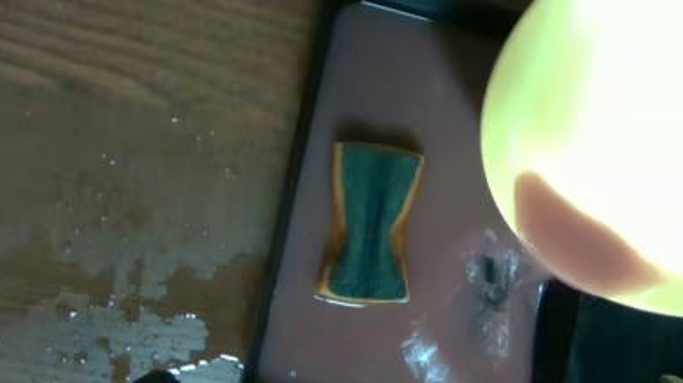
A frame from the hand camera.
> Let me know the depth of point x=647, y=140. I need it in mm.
209 millimeters
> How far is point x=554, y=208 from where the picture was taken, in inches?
9.0 inches
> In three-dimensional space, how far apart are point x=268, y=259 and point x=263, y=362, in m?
0.062 meters
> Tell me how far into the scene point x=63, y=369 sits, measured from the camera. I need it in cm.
34.2 centimeters
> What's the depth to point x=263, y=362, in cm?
34.8 centimeters
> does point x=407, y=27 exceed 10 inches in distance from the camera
yes
